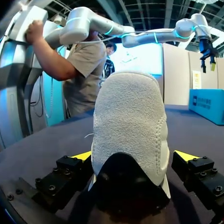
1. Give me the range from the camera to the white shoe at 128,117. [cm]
approx. 5.6 centimeters
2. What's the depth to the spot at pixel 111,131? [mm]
approx. 58 millimeters
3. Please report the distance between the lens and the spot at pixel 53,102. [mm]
approx. 2203 millimeters
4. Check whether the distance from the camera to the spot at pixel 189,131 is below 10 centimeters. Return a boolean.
false
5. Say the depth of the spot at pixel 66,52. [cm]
approx. 231.2 centimeters
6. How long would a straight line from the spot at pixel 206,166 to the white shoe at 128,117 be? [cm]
approx. 7.2 centimeters
